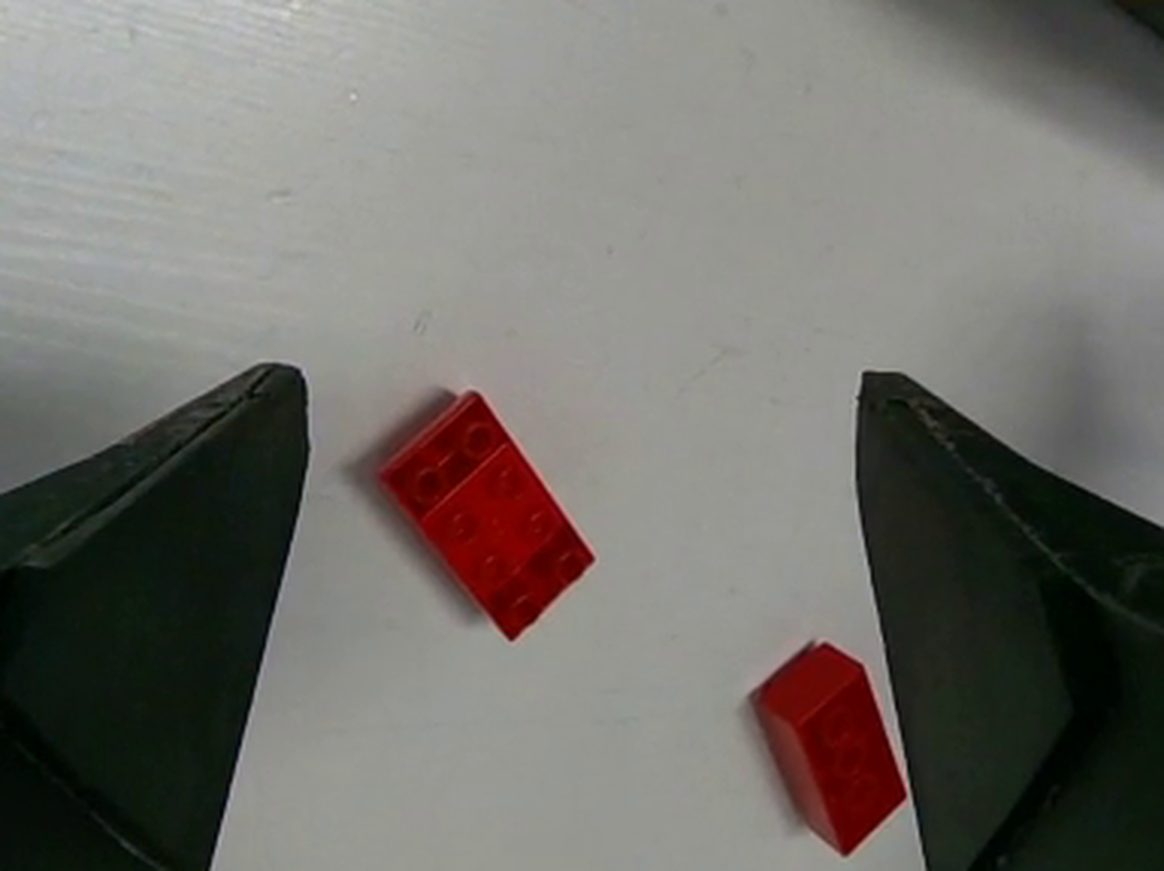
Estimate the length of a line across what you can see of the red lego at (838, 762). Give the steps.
Real size: about 6.8 cm
Edge pixels: (797, 656), (867, 836)
Size in pixels = sqrt((867 - 797)^2 + (836 - 656)^2) = 193 px
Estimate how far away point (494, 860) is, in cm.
34.3
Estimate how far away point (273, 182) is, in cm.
27.6
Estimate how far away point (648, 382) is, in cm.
34.5
